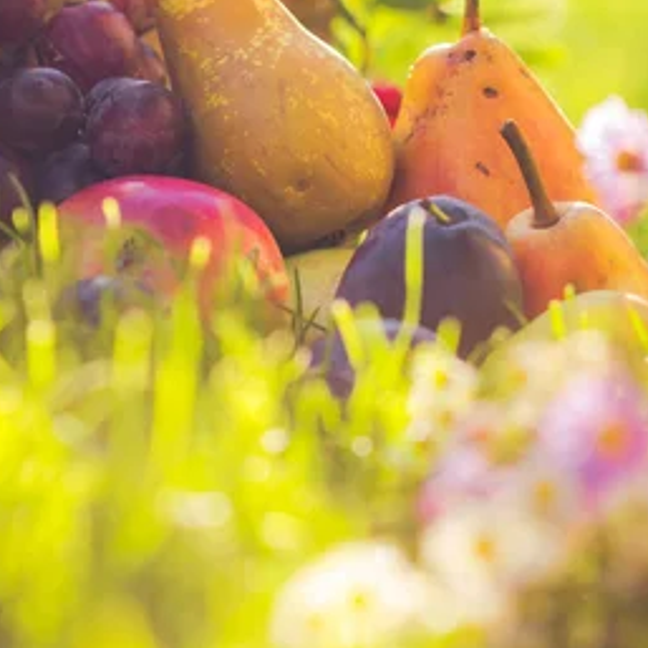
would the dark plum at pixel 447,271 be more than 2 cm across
yes
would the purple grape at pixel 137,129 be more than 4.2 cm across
no
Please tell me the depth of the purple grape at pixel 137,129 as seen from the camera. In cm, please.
The depth is 86.2 cm.
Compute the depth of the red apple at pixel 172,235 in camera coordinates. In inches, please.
That's 32.0 in.
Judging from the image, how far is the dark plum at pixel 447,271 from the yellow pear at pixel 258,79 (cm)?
Approximately 12.6 cm.
